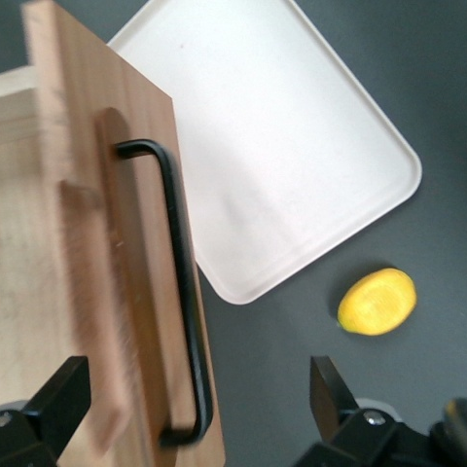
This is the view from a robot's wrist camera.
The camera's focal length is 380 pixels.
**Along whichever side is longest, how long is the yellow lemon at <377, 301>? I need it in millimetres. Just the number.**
83

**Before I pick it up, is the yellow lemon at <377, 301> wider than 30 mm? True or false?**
True.

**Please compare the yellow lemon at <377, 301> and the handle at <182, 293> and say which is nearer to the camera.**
handle

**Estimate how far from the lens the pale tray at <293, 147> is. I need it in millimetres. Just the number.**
436

